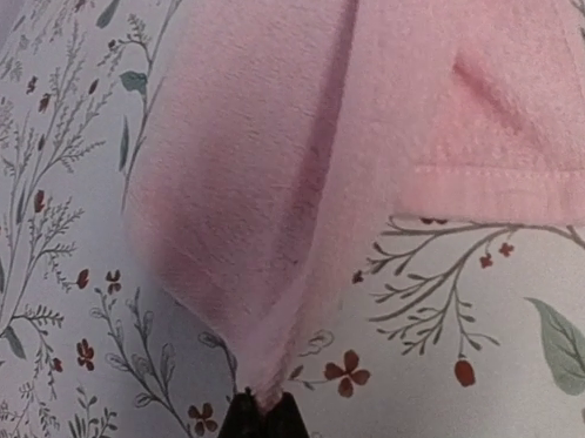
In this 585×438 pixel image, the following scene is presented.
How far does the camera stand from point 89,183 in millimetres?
191

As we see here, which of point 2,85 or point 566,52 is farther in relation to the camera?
point 2,85

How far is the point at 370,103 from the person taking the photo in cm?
12.5

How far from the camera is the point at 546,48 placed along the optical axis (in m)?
0.100

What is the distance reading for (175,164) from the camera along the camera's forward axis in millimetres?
161

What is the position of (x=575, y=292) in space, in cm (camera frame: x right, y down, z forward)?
(7.8, 2.1, 9.1)

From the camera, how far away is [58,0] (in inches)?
10.28

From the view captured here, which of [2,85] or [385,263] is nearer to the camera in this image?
[385,263]

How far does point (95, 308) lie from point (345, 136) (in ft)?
0.463

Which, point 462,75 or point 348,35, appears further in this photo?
point 348,35

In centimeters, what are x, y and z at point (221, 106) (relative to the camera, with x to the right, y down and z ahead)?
(-2.8, -4.5, 15.4)

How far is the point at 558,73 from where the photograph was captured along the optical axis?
9.8 cm

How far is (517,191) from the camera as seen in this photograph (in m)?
0.102

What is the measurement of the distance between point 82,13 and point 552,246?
0.990 feet

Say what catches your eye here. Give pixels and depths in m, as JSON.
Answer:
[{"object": "cloth", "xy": [277, 164], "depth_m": 0.139}]

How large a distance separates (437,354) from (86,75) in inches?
9.23

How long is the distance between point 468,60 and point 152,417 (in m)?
0.182

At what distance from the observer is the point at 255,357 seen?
0.429ft
